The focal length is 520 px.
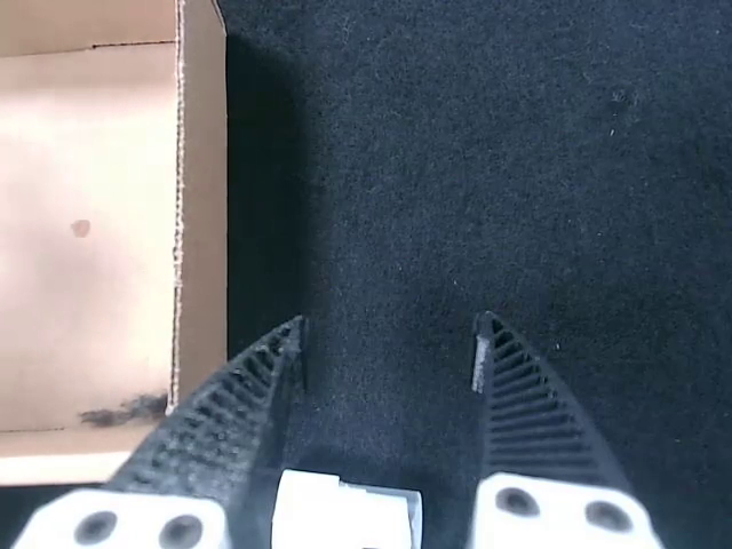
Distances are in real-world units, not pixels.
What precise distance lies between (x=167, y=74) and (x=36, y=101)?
5.1cm

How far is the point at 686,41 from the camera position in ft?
0.609

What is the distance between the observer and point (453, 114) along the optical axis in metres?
0.185

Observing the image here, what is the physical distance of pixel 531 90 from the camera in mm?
185

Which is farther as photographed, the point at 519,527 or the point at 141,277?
the point at 141,277

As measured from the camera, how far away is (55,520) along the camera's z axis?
0.074 m

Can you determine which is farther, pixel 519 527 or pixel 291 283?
pixel 291 283

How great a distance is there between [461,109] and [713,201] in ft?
0.293

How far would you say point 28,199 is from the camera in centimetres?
18.7

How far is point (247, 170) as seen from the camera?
0.185m

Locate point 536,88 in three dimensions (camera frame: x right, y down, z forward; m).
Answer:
(0.063, -0.063, 0.185)

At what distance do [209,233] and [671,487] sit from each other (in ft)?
0.510

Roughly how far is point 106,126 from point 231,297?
0.080 m

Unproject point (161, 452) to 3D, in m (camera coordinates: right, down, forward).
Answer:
(-0.034, 0.031, 0.088)

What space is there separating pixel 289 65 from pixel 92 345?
12.1cm

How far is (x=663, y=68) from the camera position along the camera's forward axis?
7.24 inches

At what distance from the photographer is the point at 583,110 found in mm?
182

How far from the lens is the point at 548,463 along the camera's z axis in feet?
0.294

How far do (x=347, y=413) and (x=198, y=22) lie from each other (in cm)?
12.7

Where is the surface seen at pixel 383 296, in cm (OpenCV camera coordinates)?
(0.8, 1.0, 17.3)

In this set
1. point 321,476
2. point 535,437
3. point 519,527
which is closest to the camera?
point 519,527

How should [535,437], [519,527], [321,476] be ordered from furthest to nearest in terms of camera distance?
1. [321,476]
2. [535,437]
3. [519,527]

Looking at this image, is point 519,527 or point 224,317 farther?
point 224,317
